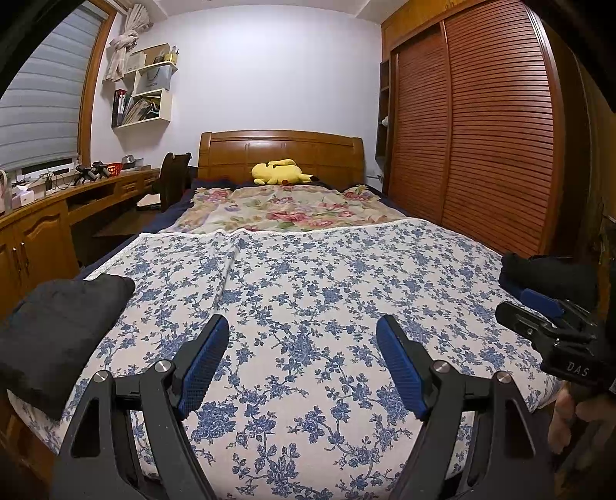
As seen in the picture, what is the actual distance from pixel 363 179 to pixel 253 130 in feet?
3.482

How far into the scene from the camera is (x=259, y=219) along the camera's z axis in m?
1.070

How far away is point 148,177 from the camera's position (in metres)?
1.570

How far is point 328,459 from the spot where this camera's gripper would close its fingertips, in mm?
193

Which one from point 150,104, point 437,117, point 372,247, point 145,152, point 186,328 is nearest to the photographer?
point 186,328

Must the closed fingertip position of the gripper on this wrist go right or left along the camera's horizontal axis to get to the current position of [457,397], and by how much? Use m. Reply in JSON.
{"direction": "right", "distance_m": 0.050}

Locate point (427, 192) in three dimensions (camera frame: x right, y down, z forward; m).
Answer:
(0.757, -0.404, 1.260)

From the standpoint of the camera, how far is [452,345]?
36.0 cm

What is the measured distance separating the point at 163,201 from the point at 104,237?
1.392ft

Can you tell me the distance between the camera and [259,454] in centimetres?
19.0

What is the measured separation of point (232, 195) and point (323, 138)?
38.39 inches

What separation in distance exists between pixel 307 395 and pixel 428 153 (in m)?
1.453

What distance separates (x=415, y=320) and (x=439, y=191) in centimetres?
103.8

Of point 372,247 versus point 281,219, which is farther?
point 281,219

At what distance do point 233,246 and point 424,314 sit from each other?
56.4cm

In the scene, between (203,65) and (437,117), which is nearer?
(437,117)

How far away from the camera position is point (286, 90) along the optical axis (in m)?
1.704

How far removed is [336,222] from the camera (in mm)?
1076

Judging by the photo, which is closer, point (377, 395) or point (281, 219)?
point (377, 395)

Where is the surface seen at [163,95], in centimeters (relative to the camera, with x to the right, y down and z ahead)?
(-115.8, -136.0, 136.8)

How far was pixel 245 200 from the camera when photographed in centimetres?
143.1

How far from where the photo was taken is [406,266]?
665 mm

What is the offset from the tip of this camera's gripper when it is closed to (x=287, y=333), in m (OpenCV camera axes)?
(-0.025, 0.093, 0.265)

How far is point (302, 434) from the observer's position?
0.219m

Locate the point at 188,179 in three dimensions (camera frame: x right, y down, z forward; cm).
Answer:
(-85.9, -59.7, 157.3)

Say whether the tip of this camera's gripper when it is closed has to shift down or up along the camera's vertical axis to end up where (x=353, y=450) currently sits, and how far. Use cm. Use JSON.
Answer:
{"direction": "down", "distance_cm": 17.9}

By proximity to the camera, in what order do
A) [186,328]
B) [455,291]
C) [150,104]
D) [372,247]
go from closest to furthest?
[186,328], [455,291], [372,247], [150,104]
